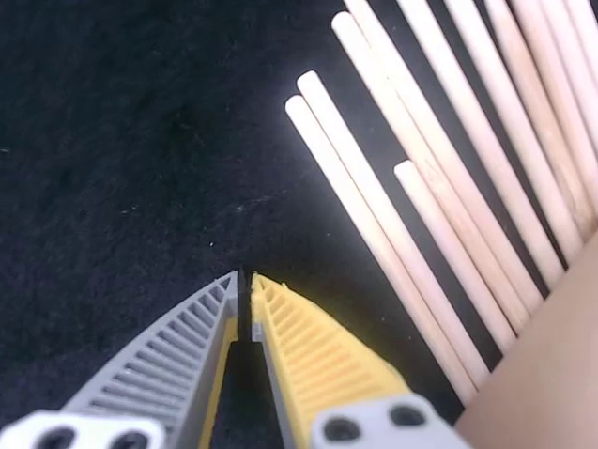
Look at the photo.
Query: Estimate the distance between the camera and pixel <582, 120>. Answer in millimeters.
Result: About 122 millimeters.
Query: Give an estimate of the distance between pixel <582, 120> and pixel <481, 22>. Answer in millimeters.
Result: My estimate is 40 millimeters.
Query: Could you estimate how far pixel <490, 312> is from the camera? Answer in millimeters.
Result: I'd estimate 126 millimeters.
Query: Quick one: depth of pixel <372, 338>? Answer in millimeters.
Result: I'd estimate 127 millimeters.
Query: How much distance lies between pixel <372, 338> and pixel <490, 312>, point to point? Answer in millimeters.
Result: The distance is about 35 millimeters.
Query: What is the distance between the camera and pixel <16, 61>? Answer in millimeters.
Result: About 119 millimeters from the camera.
Query: How far is pixel <406, 330> from where the picture was taken? Answer in millimeters.
Result: 127 millimeters from the camera.
